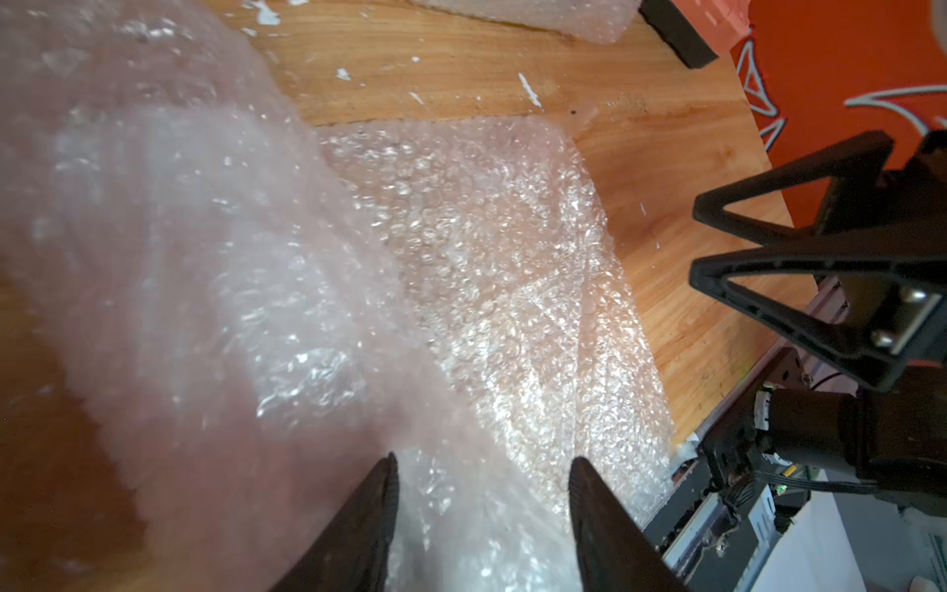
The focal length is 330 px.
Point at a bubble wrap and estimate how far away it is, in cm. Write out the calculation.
Pixel: (478, 198)
Endpoints: (434, 122), (648, 517)
Size in the image = √((648 - 434)² + (517 - 122)²) = 449 px
Actual size ≈ 29.4 cm
Depth = focal length · actual size / size in the image = 330 · 29.4 / 449 = 21.6 cm
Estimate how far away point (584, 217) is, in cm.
25.6
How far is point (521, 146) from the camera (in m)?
0.238
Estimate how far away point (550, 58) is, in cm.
26.9
